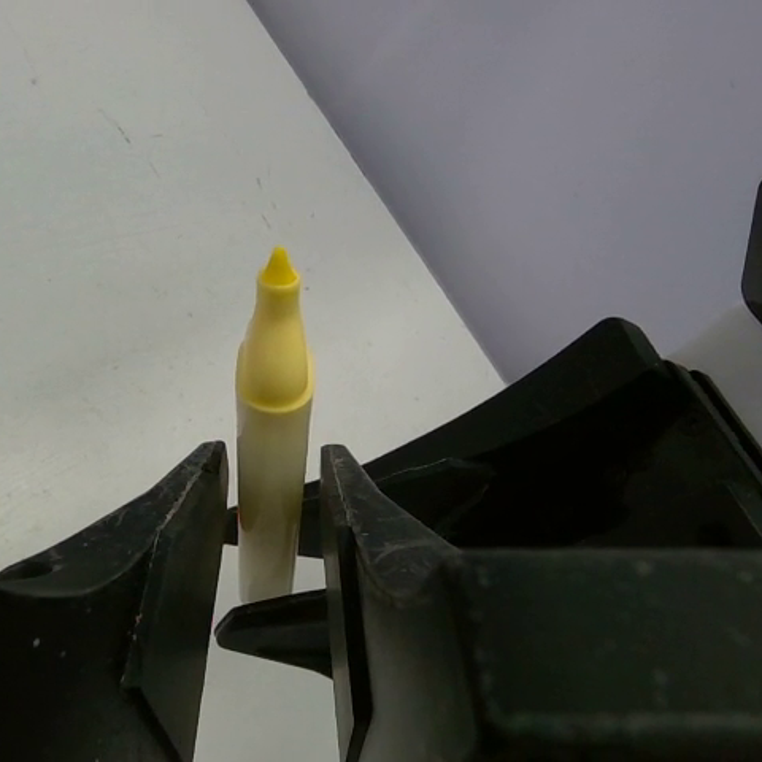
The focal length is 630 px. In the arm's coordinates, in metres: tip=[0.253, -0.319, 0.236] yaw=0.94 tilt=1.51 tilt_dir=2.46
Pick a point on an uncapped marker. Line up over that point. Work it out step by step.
Uncapped marker: at (272, 364)
Going straight down, the gripper lands at: (8, 633)
Gap right in the picture ≈ -0.027 m (measured parallel to the ground, though from here the point appears right of the landing spot)
Gap up in the picture ≈ -0.007 m (measured parallel to the ground, though from here the point appears above the landing spot)
Picture right, in the arm's axes = (cos(yaw), sin(yaw)) = (cos(0.94), sin(0.94)) = (0.590, 0.808)
Picture up, in the arm's axes = (-sin(yaw), cos(yaw)) = (-0.808, 0.590)
Move = gap right * picture right + gap up * picture up = -0.027 * (0.590, 0.808) + (-0.007) * (-0.808, 0.590) = (-0.010, -0.026) m
Target = tip + move = (0.253, -0.319) + (-0.010, -0.026) = (0.243, -0.345) m
Length of the move = sqrt((-0.010)^2 + (-0.026)^2) = 0.028 m
Lined up before moving (within 0.02 m)? 0.028 >= 0.02, so no
